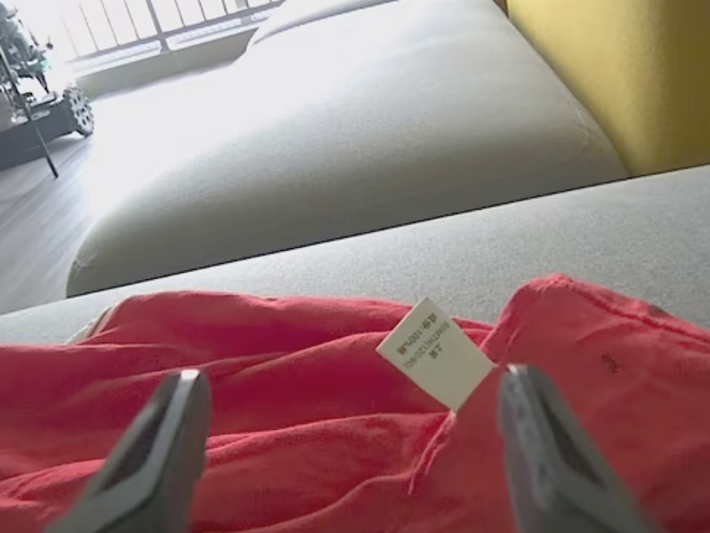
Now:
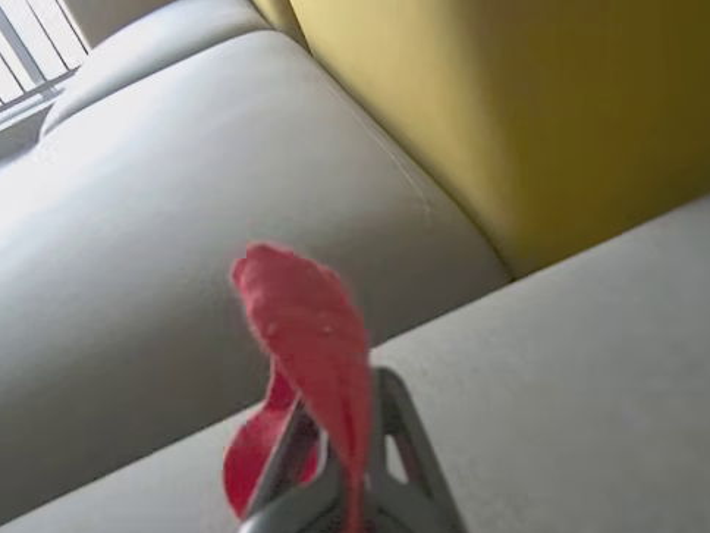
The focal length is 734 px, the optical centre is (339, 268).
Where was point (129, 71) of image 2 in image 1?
[339, 4]
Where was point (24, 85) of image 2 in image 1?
[228, 8]
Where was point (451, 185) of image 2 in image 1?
[606, 120]
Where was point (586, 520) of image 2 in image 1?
[651, 261]
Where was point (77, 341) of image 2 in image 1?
[287, 170]
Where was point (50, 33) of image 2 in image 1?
out of view
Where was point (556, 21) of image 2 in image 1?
out of view
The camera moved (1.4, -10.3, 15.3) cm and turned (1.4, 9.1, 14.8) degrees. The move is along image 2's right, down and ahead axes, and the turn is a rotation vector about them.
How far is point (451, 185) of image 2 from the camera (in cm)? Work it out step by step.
In image 1: (606, 120)
Lens distortion: small
With the camera's turn undone = (606, 120) rotated by (-1.4, -9.1, -14.8) degrees = (439, 98)
Disparity in y = 98 - 185 = -87 px
Pixels from centre = 98 - 268 = -170 px
Depth = (focal length * move down - pixels from centre * move ahead) / disparity = (734 * (-10.3) - (-170) * 15.3) / (-87) = (-7560.2 - (-2601)) / (-87) = -4959.2 / (-87) = 57.0 cm
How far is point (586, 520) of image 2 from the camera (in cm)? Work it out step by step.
In image 1: (651, 261)
Lens distortion: small
With the camera's turn undone = (651, 261) rotated by (-1.4, -9.1, -14.8) degrees = (513, 218)
Disparity in y = 218 - 520 = -302 px
Pixels from centre = 218 - 268 = -50 px
Depth = (focal length * move down - pixels from centre * move ahead) / disparity = (734 * (-10.3) - (-50) * 15.3) / (-302) = (-7560.2 - (-765)) / (-302) = -6795.2 / (-302) = 22.5 cm
